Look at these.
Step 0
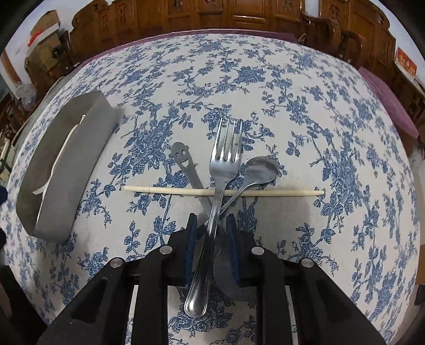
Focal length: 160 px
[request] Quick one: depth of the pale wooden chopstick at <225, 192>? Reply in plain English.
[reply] The range from the camera to the pale wooden chopstick at <225, 192> is 5.7 in.
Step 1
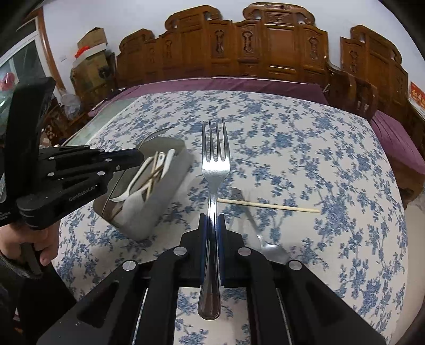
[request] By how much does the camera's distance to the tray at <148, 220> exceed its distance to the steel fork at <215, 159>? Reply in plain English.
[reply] Along the optical axis, the tray at <148, 220> is offset behind the steel fork at <215, 159> by 3.6 in.
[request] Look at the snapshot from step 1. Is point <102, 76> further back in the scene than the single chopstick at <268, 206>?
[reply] yes
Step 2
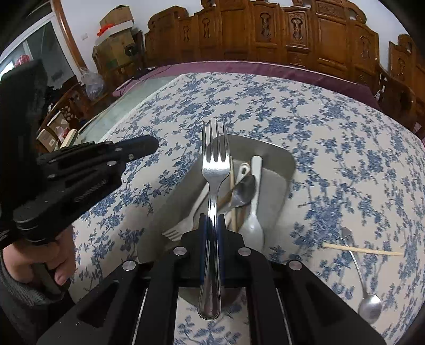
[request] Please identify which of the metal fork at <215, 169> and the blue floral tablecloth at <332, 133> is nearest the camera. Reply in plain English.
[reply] Of the metal fork at <215, 169> and the blue floral tablecloth at <332, 133>, the one in front from the camera's view is the metal fork.
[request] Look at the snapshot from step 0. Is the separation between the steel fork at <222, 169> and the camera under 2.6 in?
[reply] no
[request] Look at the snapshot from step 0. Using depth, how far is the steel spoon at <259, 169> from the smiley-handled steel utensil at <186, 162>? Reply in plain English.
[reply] In the real scene, the steel spoon at <259, 169> and the smiley-handled steel utensil at <186, 162> are separated by 2.8 in, point to point.
